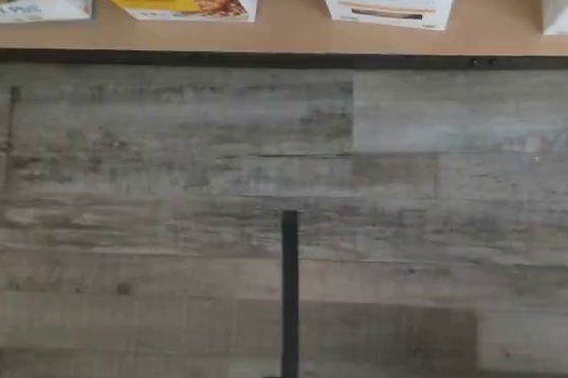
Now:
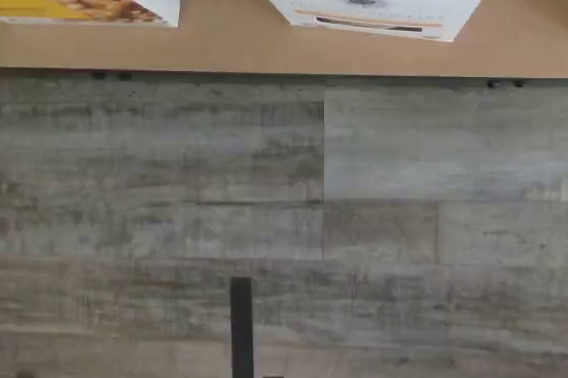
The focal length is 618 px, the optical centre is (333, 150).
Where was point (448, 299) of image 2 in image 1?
[444, 225]
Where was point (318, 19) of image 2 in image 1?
[352, 10]
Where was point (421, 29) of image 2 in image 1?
[421, 16]
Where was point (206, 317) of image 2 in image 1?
[263, 240]
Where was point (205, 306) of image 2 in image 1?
[263, 232]
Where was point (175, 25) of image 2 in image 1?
[252, 20]
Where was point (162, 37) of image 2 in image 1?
[243, 29]
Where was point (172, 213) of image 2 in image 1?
[240, 163]
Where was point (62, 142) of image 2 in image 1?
[161, 111]
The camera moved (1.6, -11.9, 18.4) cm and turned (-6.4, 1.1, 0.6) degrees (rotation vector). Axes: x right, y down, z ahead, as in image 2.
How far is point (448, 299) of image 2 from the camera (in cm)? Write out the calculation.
Match in image 1: (444, 225)
Lens distortion: small
Corrected for the turn = (444, 225) rotated by (6.4, -1.1, -0.6) degrees = (431, 154)
Shift in y = 154 − 299 = -145 px
Pixels from centre = 154 − 150 = 4 px
Depth = (focal length × move down − pixels from centre × move ahead) ÷ shift = (618 × (-11.9) − 4 × 18.4) ÷ (-145) = (-7354.2 − 73.6) ÷ (-145) = -7427.8 ÷ (-145) = 51.2 cm
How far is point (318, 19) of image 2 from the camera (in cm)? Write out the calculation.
Match in image 1: (352, 10)
Lens distortion: small
Corrected for the turn = (352, 10) rotated by (6.4, -1.1, -0.6) degrees = (339, -65)
Shift in y = -65 − 19 = -84 px
Pixels from centre = -65 − 150 = -215 px
Depth = (focal length × move down − pixels from centre × move ahead) ÷ shift = (618 × (-11.9) − (-215) × 18.4) ÷ (-84) = (-7354.2 − (-3956)) ÷ (-84) = -3398.2 ÷ (-84) = 40.5 cm
